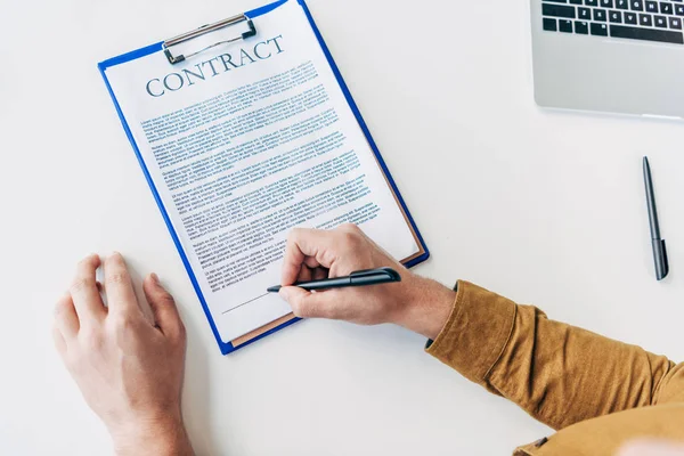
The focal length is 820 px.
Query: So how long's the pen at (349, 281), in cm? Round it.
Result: Around 12 centimetres, longest side.
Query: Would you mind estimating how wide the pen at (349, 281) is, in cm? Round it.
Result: It's about 1 centimetre across.
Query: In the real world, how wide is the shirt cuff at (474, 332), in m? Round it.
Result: About 0.08 metres.
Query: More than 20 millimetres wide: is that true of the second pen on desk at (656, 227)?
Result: No
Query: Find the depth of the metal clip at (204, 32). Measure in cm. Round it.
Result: About 86 centimetres.
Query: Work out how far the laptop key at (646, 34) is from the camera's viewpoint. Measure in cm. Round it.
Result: Somewhere near 93 centimetres.
